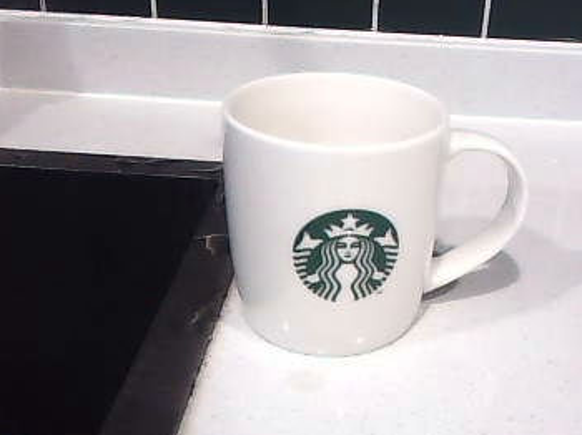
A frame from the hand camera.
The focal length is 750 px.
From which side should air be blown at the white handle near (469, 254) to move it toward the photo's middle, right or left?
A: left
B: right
B
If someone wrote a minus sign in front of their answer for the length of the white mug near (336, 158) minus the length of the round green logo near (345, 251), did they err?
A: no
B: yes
B
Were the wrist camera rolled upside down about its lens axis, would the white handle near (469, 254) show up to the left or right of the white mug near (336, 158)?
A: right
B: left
B
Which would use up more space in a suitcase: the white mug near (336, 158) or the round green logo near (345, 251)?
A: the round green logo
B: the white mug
B
